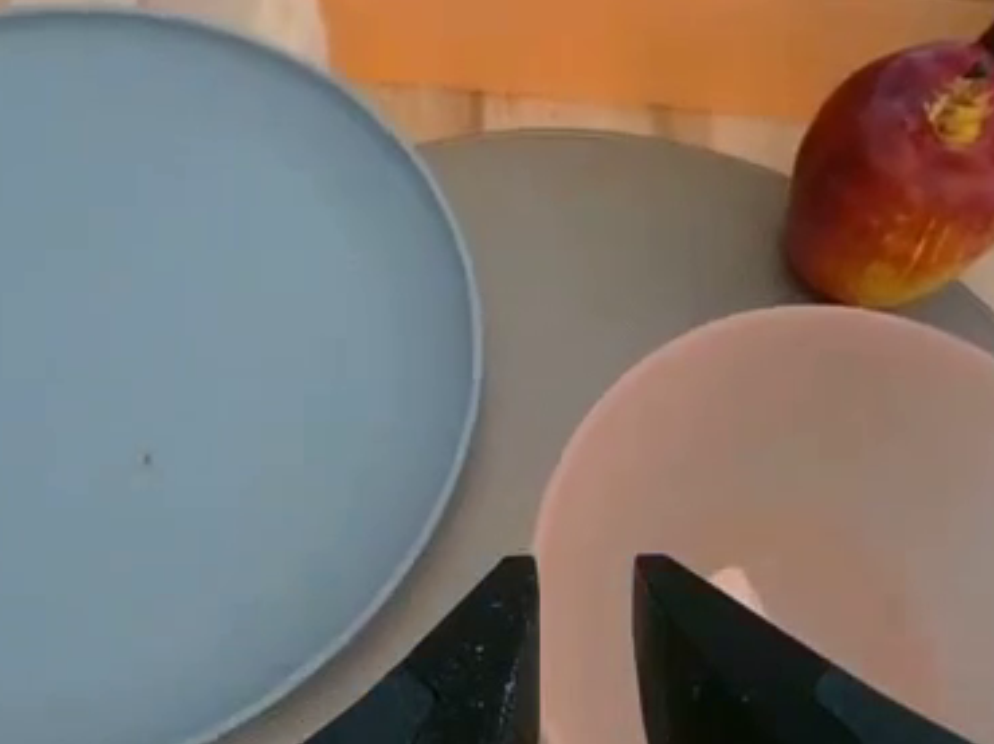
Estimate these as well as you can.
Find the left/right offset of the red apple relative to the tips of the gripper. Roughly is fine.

About 11 centimetres right, I think.

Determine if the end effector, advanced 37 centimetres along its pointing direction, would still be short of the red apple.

no

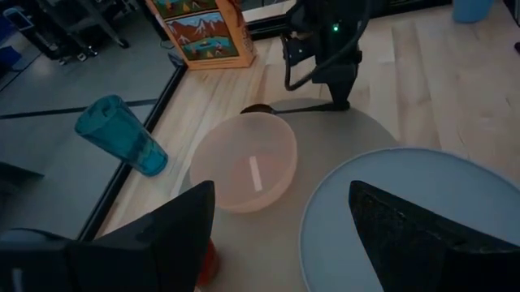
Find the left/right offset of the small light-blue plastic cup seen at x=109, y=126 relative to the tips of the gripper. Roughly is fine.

About 26 centimetres left, I think.

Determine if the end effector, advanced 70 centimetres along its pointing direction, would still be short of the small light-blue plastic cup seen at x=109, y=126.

no

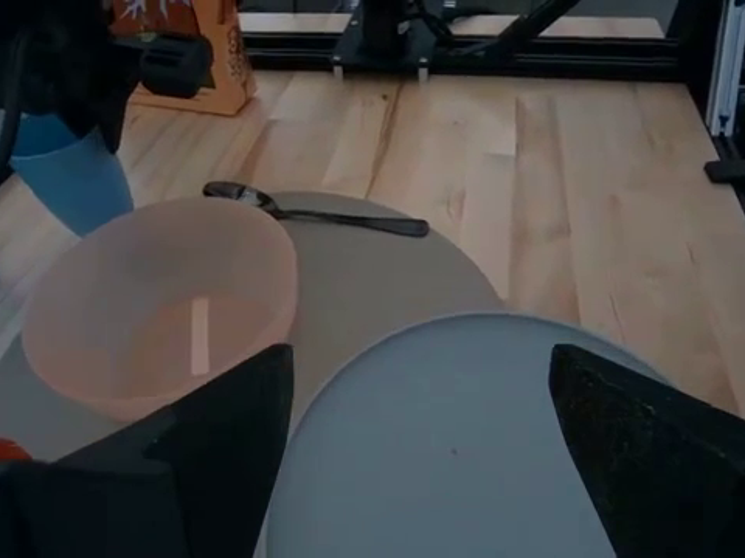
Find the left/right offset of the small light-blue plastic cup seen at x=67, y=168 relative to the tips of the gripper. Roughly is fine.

About 26 centimetres left, I think.

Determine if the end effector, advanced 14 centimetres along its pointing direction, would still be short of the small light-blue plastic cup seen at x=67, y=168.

yes

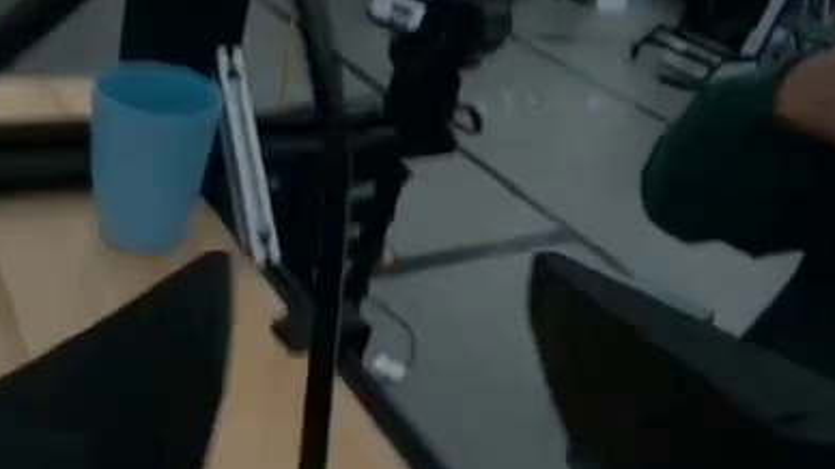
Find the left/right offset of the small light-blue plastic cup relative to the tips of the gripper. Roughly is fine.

About 12 centimetres left, I think.

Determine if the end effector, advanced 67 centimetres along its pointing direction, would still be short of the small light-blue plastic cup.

no

